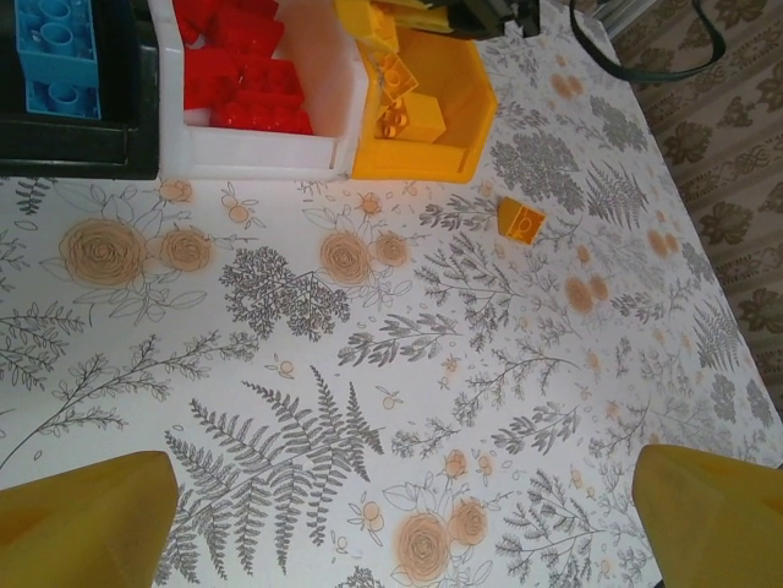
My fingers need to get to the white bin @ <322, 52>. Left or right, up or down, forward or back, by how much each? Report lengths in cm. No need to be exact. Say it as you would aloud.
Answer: five centimetres to the left, eight centimetres up, twenty-eight centimetres forward
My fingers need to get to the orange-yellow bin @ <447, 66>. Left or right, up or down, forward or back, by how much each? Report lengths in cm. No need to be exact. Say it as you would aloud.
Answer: four centimetres to the right, seven centimetres up, thirty-seven centimetres forward
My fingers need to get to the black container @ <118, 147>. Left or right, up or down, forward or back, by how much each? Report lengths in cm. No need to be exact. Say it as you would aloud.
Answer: fourteen centimetres to the left, four centimetres up, seventeen centimetres forward
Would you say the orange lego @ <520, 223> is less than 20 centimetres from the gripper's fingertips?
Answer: no
